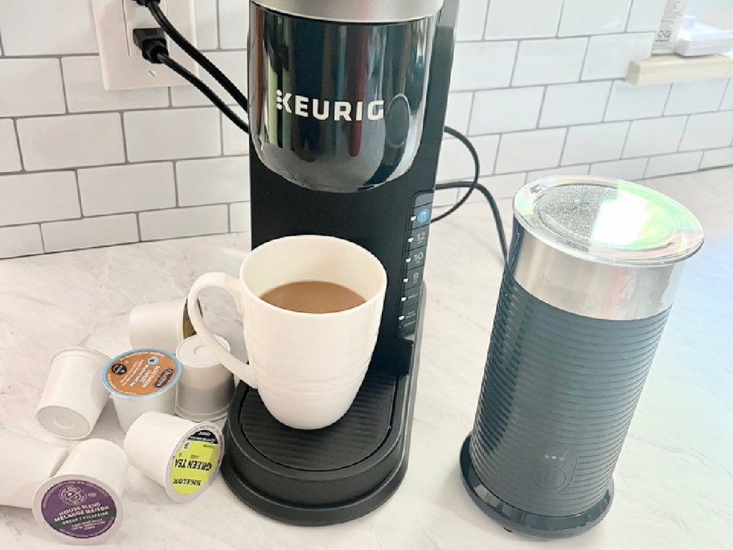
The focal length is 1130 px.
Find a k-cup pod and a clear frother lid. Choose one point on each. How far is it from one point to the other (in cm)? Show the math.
K-cup pod: pixel (175, 453), depth ≈ 62.5 cm
Clear frother lid: pixel (608, 221), depth ≈ 57.5 cm
Gap across the image ≈ 26.1 cm
Depth gap = 62.5 − 57.5 = 5.0 cm
Straight-line distance = √(gap across the image² + depth gap²) = √(26.1² + 5.0²) = 26.6 cm
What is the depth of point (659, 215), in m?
0.583
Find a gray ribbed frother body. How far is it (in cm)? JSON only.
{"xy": [573, 350], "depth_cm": 56.9}
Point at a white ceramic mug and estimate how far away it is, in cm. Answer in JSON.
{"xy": [300, 341], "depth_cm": 59.7}
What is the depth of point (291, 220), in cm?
66.9
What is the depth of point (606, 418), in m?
0.593
